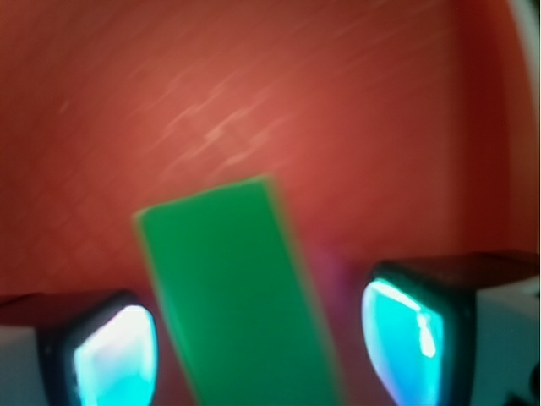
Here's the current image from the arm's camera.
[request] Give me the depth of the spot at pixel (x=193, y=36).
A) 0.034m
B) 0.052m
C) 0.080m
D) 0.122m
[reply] C
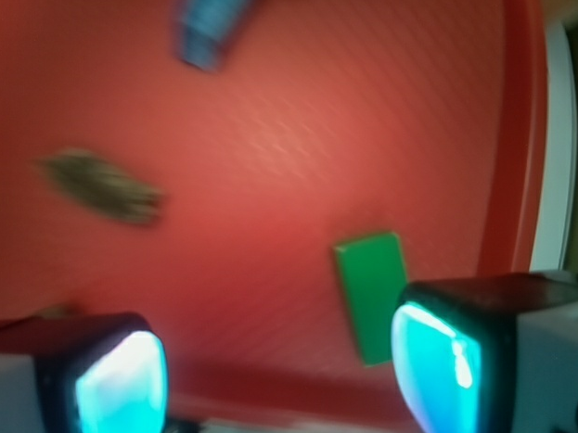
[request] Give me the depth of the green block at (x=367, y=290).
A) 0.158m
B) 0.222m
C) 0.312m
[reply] A
